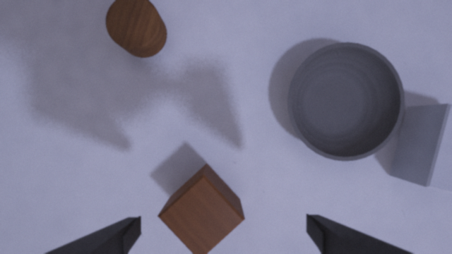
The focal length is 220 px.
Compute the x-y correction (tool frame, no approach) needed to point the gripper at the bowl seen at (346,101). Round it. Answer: 10 centimeters to the right, then 7 centimeters up.
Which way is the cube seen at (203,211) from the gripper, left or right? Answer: Left.
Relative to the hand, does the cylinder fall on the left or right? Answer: Left.
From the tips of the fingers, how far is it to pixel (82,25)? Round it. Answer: 18 centimeters.
